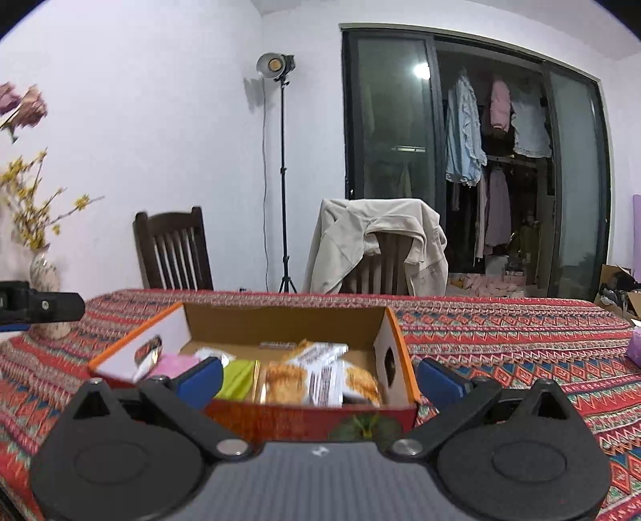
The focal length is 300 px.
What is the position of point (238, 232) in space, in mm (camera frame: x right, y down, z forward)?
(-461, -315, 1597)

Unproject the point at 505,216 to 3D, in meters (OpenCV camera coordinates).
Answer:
(2.097, -0.836, 2.871)

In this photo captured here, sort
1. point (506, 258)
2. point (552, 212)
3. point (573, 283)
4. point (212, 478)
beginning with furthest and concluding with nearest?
point (506, 258) → point (552, 212) → point (573, 283) → point (212, 478)

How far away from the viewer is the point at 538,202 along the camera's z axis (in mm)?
3013

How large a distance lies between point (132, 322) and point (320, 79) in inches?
74.49

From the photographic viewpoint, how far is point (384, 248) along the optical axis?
119.6 cm

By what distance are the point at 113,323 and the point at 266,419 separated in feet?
1.686

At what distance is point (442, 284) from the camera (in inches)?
45.63

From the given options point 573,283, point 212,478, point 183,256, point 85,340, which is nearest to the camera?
point 212,478

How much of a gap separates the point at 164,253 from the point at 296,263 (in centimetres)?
105.9

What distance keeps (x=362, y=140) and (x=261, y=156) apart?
2.270 ft

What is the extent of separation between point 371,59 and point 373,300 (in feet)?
6.486

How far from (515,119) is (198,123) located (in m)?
2.748

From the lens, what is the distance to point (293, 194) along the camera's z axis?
1.827 metres

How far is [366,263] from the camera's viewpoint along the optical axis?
1.224 m

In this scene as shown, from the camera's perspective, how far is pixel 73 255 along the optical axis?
589mm

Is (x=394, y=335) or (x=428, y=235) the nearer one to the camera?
(x=394, y=335)

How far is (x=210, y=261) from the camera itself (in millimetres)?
1334

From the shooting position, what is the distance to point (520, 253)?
10.547ft

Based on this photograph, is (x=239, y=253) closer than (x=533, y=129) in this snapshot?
Yes

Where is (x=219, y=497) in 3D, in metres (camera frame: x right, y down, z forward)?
(-0.018, 0.036, 0.040)

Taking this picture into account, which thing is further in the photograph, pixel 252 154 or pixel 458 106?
pixel 458 106

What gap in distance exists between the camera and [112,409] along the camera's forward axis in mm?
61
